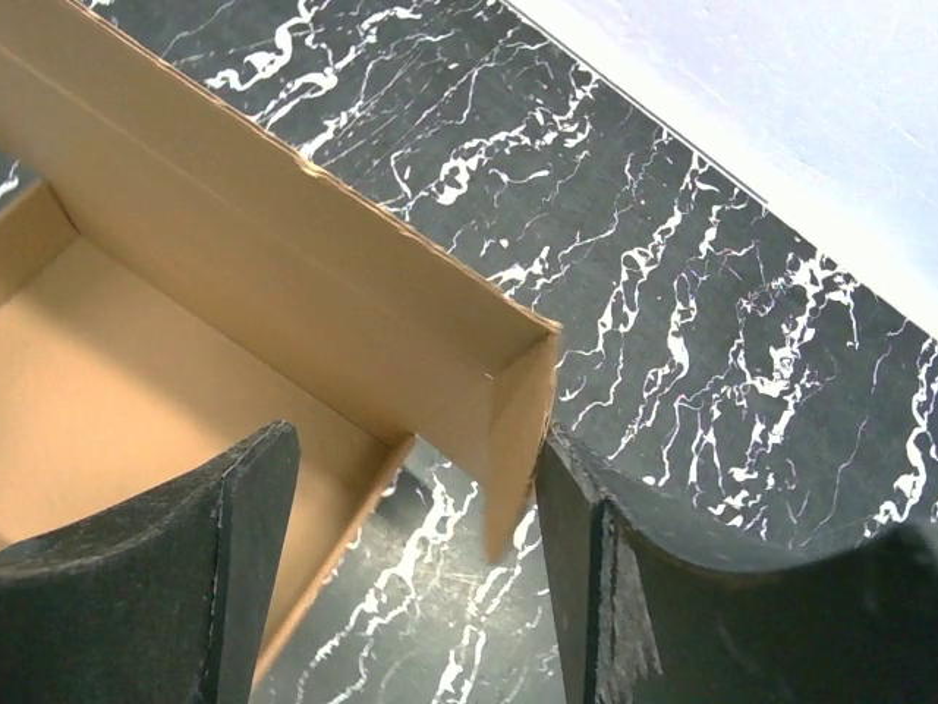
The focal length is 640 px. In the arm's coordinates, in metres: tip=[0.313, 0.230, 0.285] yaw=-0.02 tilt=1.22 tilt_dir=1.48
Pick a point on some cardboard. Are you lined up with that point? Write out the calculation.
Cardboard: at (57, 404)
Going straight down, the gripper lands at: (342, 529)
Error right in the picture ~ -0.173 m
Error up in the picture ~ 0.072 m
Picture right, in the arm's axes = (cos(yaw), sin(yaw)) = (cos(-0.02), sin(-0.02)) = (1.000, -0.020)
Picture up, in the arm's axes = (-sin(yaw), cos(yaw)) = (0.020, 1.000)
Move = error right * picture right + error up * picture up = -0.173 * (1.000, -0.020) + 0.072 * (0.020, 1.000) = (-0.172, 0.075) m
New position = tip + move = (0.313, 0.230) + (-0.172, 0.075) = (0.141, 0.305) m
Length of the move = sqrt((-0.172)**2 + 0.075**2) = 0.188 m
Lined up (within 0.02 m)? 0.188 >= 0.02, so no
